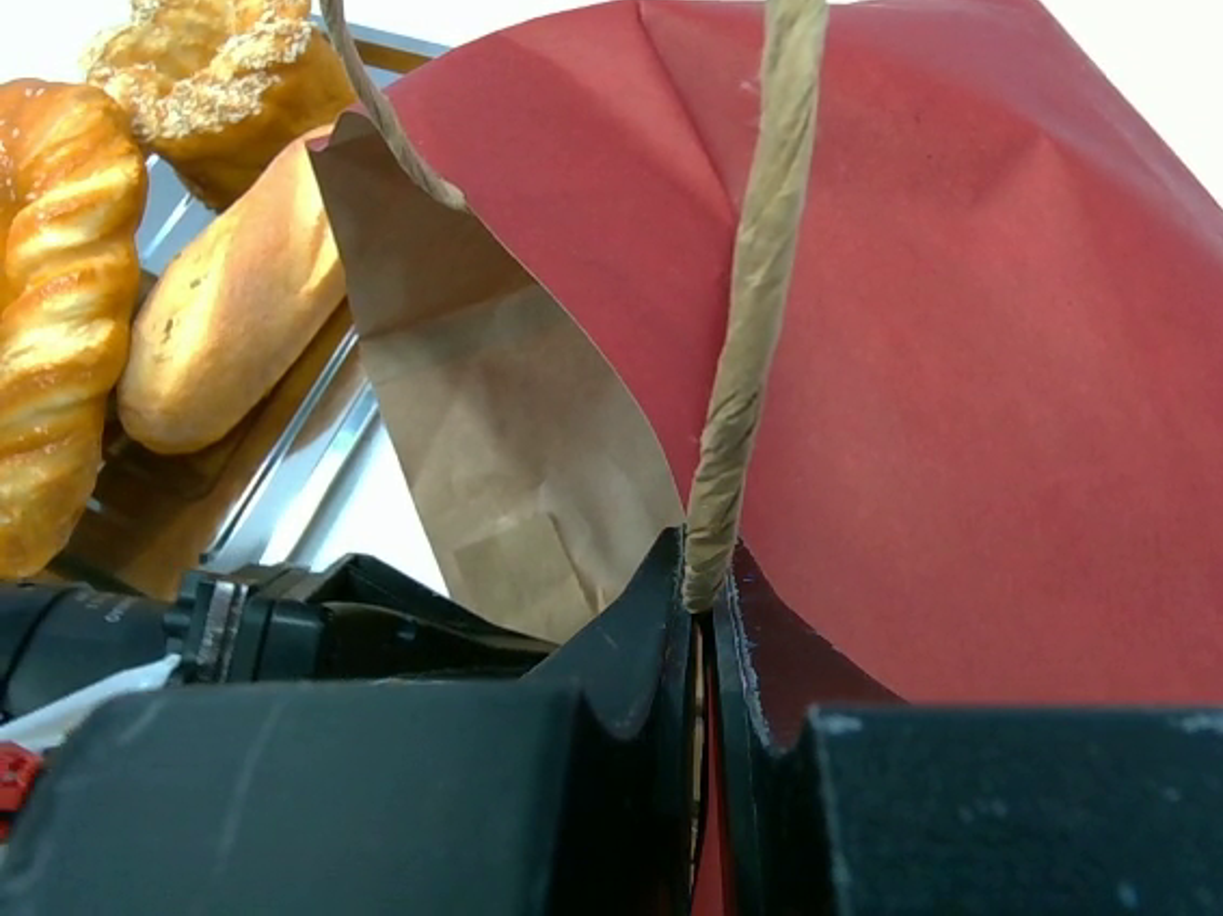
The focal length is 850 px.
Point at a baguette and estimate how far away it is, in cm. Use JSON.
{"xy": [243, 301], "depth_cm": 38.9}
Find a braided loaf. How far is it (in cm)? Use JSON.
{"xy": [74, 180], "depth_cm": 37.1}
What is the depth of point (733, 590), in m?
0.109
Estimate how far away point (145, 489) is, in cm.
41.3
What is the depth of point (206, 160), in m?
0.426
